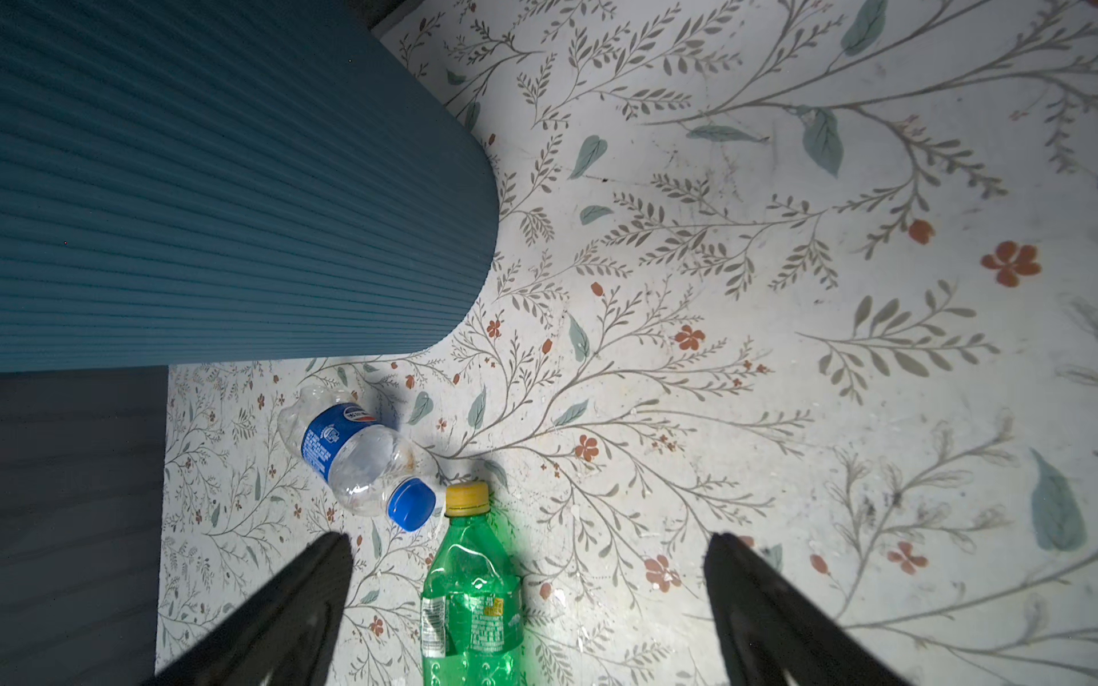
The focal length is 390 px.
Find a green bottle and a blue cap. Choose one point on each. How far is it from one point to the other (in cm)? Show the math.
Green bottle: pixel (470, 610), depth ~ 25.0 cm
Blue cap: pixel (413, 496), depth ~ 26.8 cm
Difference across the image ~ 7.6 cm
Depth difference = 26.8 - 25.0 = 1.8 cm
Distance = sqrt(difference across the image**2 + depth difference**2) = sqrt(7.6**2 + 1.8**2) = 7.8 cm
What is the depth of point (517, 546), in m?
0.268
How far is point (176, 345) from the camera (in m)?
0.171
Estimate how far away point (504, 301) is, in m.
0.289
